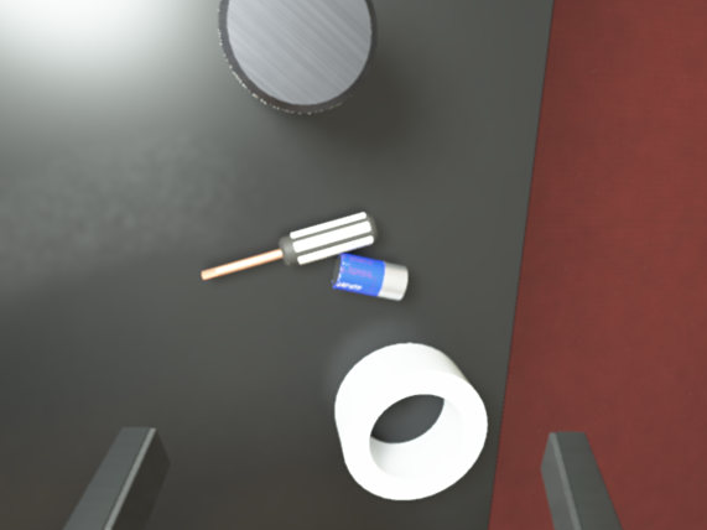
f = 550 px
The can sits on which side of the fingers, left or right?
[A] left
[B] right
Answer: A
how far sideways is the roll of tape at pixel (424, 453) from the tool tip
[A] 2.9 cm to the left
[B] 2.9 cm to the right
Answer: B
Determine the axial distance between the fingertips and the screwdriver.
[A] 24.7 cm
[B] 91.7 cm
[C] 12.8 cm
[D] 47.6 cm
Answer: A
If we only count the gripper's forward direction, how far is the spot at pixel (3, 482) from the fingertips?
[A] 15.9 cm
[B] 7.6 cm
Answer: A
